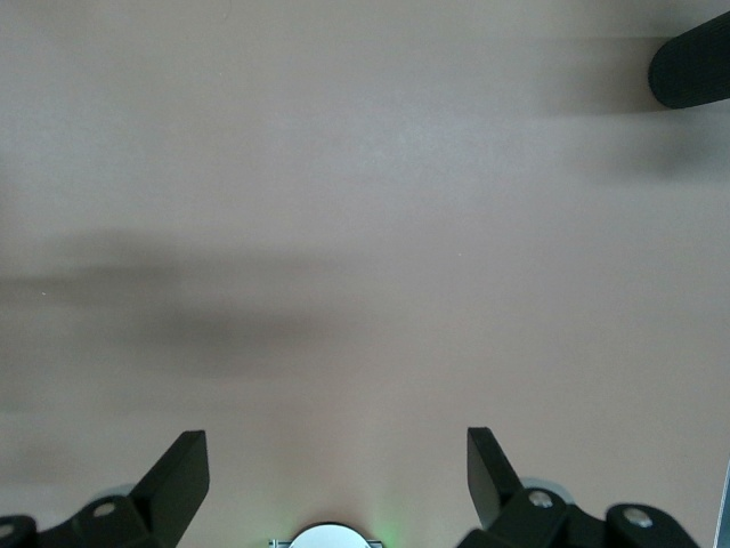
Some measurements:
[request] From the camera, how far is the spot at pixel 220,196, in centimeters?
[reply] About 63.2 cm from the camera.
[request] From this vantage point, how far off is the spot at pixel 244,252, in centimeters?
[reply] Roughly 64.9 cm.
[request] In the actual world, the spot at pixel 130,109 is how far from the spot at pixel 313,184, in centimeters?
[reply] Somewhere around 27.0 cm.
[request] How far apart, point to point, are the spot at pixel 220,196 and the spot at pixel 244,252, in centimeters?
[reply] 8.7 cm or so.
